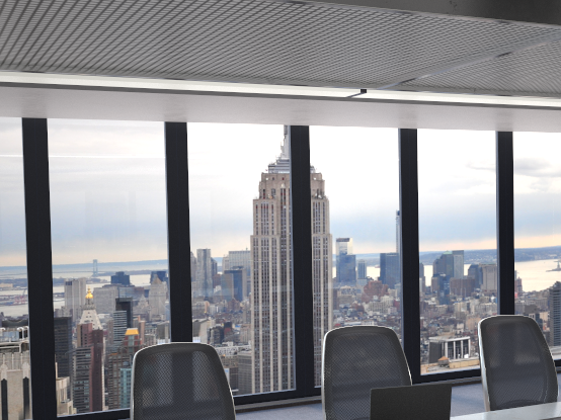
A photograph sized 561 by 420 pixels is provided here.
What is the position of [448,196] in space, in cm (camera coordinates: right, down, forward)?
(168, -13, 889)

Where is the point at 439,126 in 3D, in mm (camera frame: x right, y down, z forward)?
(1472, -776, 8232)

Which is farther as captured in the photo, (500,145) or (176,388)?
(500,145)

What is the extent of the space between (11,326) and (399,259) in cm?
358

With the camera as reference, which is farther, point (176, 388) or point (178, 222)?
point (178, 222)

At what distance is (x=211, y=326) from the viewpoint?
7966 mm

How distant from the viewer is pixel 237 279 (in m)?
8.06

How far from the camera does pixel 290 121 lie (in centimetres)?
773

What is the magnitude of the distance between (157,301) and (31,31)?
526cm

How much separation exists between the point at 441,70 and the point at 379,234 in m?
5.33

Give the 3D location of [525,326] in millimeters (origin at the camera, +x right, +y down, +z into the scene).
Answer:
(1380, 657, 4954)

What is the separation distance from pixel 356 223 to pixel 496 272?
1700 millimetres

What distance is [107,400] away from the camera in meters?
7.63

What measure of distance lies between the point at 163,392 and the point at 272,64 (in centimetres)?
166

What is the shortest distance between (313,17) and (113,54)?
860 millimetres

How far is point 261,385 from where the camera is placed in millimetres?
8141

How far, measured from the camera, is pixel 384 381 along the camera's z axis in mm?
4576

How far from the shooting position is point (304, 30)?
8.86ft

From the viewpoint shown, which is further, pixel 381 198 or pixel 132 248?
pixel 381 198

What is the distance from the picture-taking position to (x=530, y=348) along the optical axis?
4.89 m

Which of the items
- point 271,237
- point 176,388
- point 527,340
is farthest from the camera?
point 271,237

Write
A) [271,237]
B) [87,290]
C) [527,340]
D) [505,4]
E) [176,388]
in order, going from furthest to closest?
[271,237] > [87,290] > [527,340] > [176,388] > [505,4]

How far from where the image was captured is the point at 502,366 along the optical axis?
4.80m
